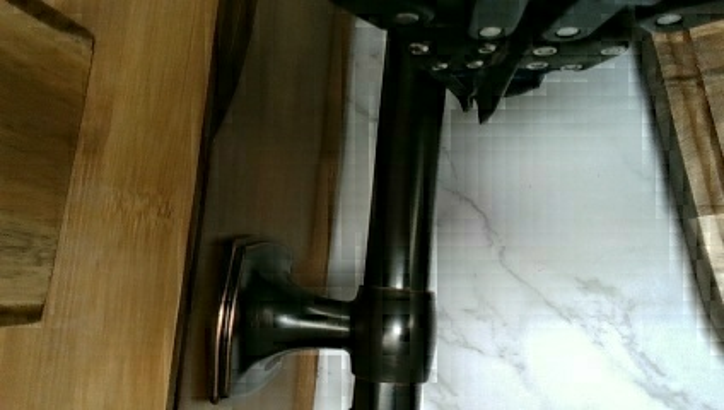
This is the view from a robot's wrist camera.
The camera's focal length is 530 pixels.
the point at (528, 123) camera distance: 9.6 inches
depth of the point at (665, 284): 8.8 inches
the point at (514, 386) camera depth: 9.0 inches
distance the point at (448, 315) to the point at (526, 342): 1.4 inches
the point at (467, 364) depth value: 9.2 inches
